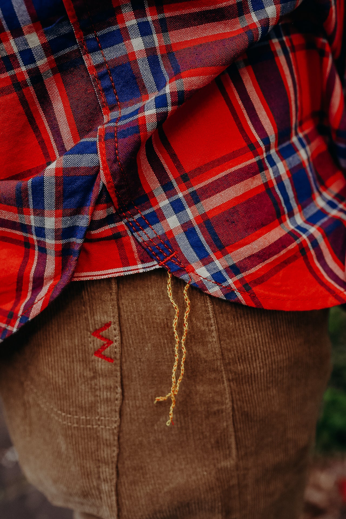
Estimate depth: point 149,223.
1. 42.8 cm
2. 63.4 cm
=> 1
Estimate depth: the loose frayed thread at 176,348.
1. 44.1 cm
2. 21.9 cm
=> 1
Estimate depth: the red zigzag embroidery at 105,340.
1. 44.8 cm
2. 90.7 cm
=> 1
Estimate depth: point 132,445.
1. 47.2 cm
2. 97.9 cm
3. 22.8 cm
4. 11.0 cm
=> 1
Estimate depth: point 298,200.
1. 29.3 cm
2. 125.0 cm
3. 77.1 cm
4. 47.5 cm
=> 4
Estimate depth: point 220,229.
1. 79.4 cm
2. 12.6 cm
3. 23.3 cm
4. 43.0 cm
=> 4
